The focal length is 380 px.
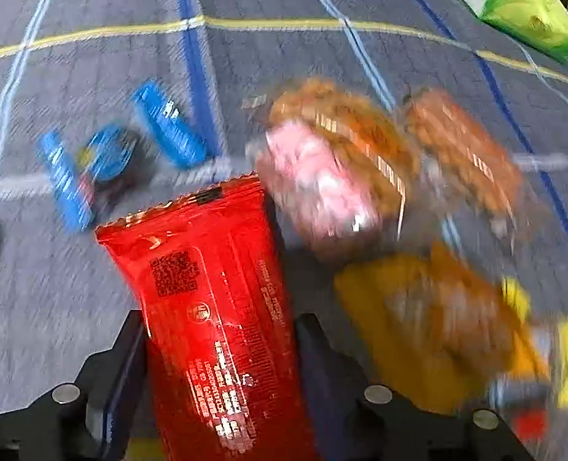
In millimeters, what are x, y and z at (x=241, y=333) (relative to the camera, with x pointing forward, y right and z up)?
(110, -12, -31)

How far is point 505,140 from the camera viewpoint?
0.693ft

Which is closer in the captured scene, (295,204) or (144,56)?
(295,204)

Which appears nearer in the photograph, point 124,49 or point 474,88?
point 124,49

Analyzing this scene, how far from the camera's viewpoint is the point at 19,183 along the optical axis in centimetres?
13.5

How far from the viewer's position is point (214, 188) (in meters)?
0.126

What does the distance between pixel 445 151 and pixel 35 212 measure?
0.190 meters

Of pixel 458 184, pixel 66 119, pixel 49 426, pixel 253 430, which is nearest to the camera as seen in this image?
pixel 49 426

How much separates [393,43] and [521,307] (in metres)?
0.186

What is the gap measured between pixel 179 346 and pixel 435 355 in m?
0.085

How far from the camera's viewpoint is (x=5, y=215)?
0.128 m

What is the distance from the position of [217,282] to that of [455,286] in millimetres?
79

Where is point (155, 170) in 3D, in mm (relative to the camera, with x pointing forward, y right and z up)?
(151, -54, 25)

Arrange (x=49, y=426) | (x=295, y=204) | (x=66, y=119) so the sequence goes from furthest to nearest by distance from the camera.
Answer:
(x=66, y=119) > (x=295, y=204) > (x=49, y=426)

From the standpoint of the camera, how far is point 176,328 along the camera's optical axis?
108 millimetres

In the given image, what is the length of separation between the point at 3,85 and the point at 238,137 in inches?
5.53

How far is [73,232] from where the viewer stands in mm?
132

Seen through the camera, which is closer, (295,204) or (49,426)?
(49,426)

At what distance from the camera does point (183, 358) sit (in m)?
0.105

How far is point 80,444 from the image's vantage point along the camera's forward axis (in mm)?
60

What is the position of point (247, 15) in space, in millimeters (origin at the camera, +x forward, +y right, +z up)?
(216, -19, 139)

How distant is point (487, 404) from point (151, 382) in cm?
13.5

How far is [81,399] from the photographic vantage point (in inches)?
2.67
